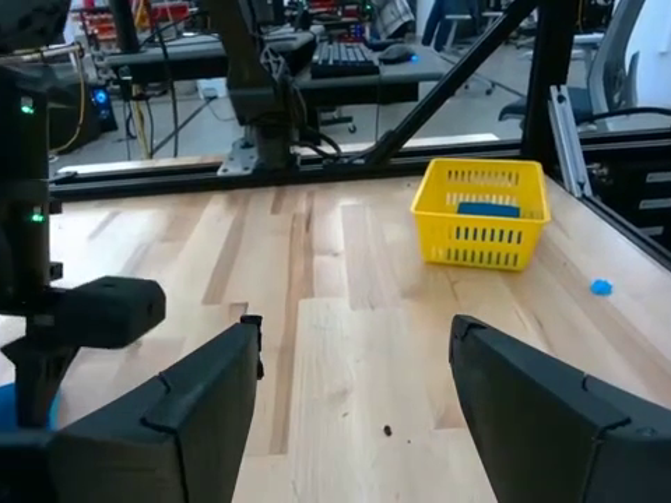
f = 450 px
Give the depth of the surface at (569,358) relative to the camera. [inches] 12.3 in
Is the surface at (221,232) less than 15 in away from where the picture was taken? no
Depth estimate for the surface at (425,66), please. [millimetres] 1117 mm
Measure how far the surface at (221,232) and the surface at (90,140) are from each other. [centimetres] 443.2 cm
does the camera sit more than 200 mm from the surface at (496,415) no
